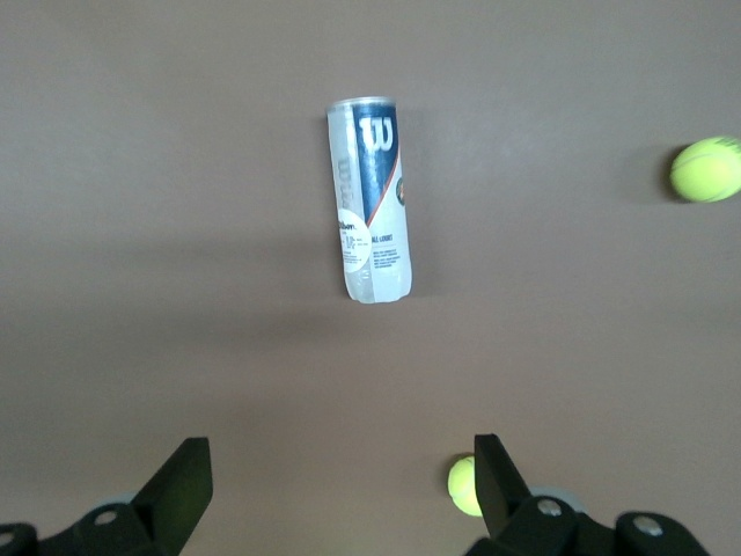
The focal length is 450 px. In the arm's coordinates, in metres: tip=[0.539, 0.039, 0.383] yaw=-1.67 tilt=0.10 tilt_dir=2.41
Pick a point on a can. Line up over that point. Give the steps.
Can: at (364, 132)
Where the gripper would land: (376, 279)
Gap right in the picture ≈ -0.011 m
Gap up in the picture ≈ 0.147 m
Picture right, in the arm's axes = (cos(yaw), sin(yaw)) = (cos(-1.67), sin(-1.67)) = (-0.099, -0.995)
Picture up, in the arm's axes = (-sin(yaw), cos(yaw)) = (0.995, -0.099)
Move = gap right · picture right + gap up · picture up = -0.011 · (-0.099, -0.995) + 0.147 · (0.995, -0.099) = (0.147, -0.004) m
Target = tip + move = (0.539, 0.039) + (0.147, -0.004) = (0.686, 0.035) m
Distance to move = √(0.147² + (-0.004)²) = 0.147 m
Lined up before moving (within 0.02 m)? 0.147 ≥ 0.02, so no
